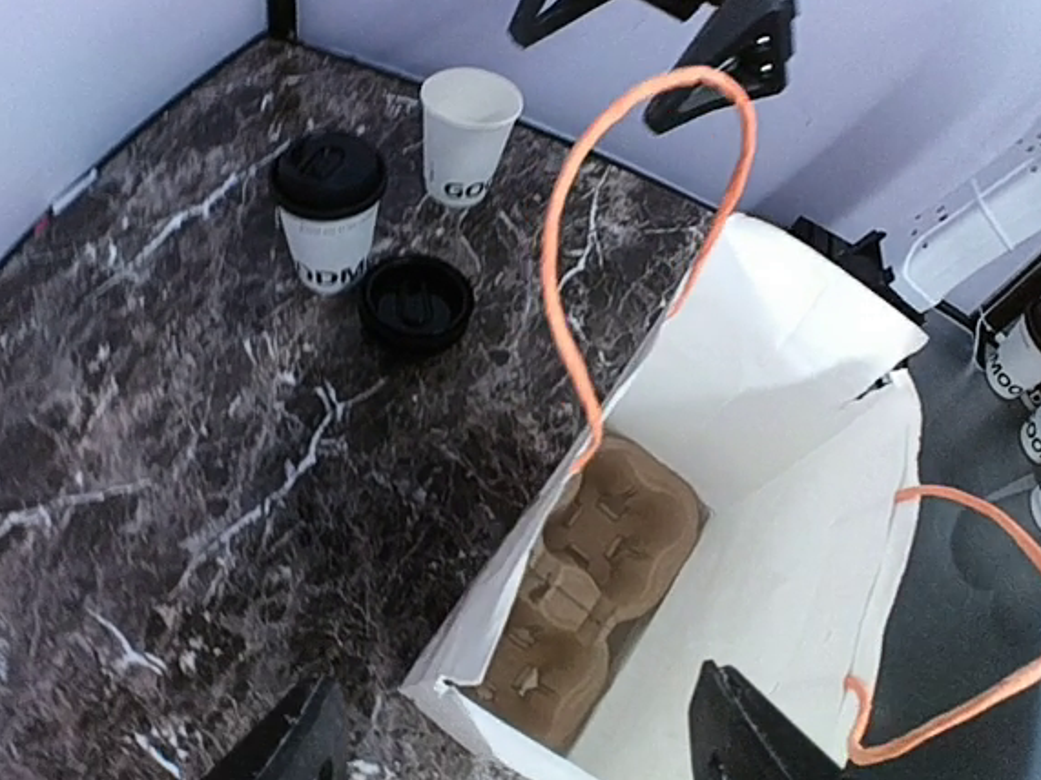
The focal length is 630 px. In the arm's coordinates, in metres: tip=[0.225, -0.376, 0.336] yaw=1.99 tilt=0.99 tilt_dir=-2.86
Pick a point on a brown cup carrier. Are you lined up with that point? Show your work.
Brown cup carrier: pixel (620, 534)
Where the gripper would land, going straight down: (416, 715)
Offset right in the picture: about 0.128 m
Offset up in the picture: about 0.118 m
Picture right, in the arm's axes = (cos(yaw), sin(yaw)) = (cos(1.99), sin(1.99)) = (-0.407, 0.913)
Picture up, in the arm's axes = (-sin(yaw), cos(yaw)) = (-0.913, -0.407)
Move = offset right * picture right + offset up * picture up = 0.128 * (-0.407, 0.913) + 0.118 * (-0.913, -0.407) = (-0.160, 0.069) m
Goal = tip + move = (0.225, -0.376) + (-0.160, 0.069) = (0.065, -0.307) m
Length of the move = sqrt((-0.160)^2 + 0.069^2) = 0.174 m
Lined up (within 0.02 m)? 0.174 >= 0.02, so no
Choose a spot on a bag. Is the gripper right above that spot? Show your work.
Bag: pixel (766, 394)
Where the gripper would land, going straight down: (416, 715)
Offset right in the picture: about 0.158 m
Offset up in the picture: about 0.145 m
Picture right, in the arm's axes = (cos(yaw), sin(yaw)) = (cos(1.99), sin(1.99)) = (-0.407, 0.913)
Picture up, in the arm's axes = (-sin(yaw), cos(yaw)) = (-0.913, -0.407)
Move = offset right * picture right + offset up * picture up = 0.158 * (-0.407, 0.913) + 0.145 * (-0.913, -0.407) = (-0.197, 0.085) m
Goal = tip + move = (0.225, -0.376) + (-0.197, 0.085) = (0.028, -0.291) m
Length of the move = sqrt((-0.197)^2 + 0.085^2) = 0.215 m
Lined up (within 0.02 m)? 0.215 >= 0.02, so no
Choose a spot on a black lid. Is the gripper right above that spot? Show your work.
Black lid: pixel (329, 175)
Where the gripper would land, going straight down: (416, 715)
Offset right in the picture: about -0.090 m
Offset up in the picture: about 0.334 m
Picture right, in the arm's axes = (cos(yaw), sin(yaw)) = (cos(1.99), sin(1.99)) = (-0.407, 0.913)
Picture up, in the arm's axes = (-sin(yaw), cos(yaw)) = (-0.913, -0.407)
Move = offset right * picture right + offset up * picture up = -0.090 * (-0.407, 0.913) + 0.334 * (-0.913, -0.407) = (-0.268, -0.218) m
Goal = tip + move = (0.225, -0.376) + (-0.268, -0.218) = (-0.043, -0.594) m
Length of the move = sqrt((-0.268)^2 + (-0.218)^2) = 0.345 m
Lined up (within 0.02 m)? 0.345 >= 0.02, so no
